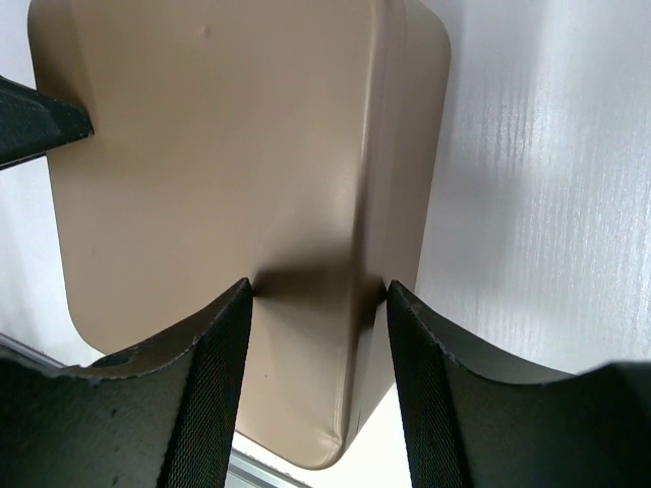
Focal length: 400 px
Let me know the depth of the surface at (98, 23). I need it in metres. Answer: ~0.155m.
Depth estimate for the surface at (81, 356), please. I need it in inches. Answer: ~14.7in.
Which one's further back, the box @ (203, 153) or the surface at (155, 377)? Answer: The box @ (203, 153).
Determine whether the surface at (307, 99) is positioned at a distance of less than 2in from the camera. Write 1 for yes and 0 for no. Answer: 0
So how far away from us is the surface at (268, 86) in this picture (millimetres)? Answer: ~123mm.
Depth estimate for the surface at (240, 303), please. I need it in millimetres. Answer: ~127mm.
